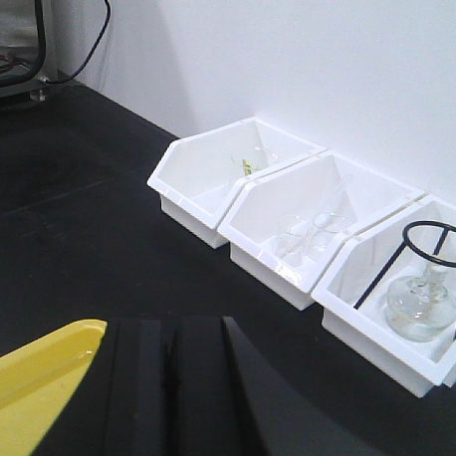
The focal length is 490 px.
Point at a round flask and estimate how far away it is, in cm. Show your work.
Location: (422, 308)
Opposite edges: (389, 323), (448, 291)
Apparent span = sqrt((448 - 389)**2 + (323 - 291)**2) = 67 px
True span ~ 7.7 cm
Distance from the camera = focal length * true span / apparent span = 490 * 7.7 / 67 = 56.3 cm
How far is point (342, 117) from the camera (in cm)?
72.7
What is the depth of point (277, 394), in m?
0.087
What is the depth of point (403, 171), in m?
0.681
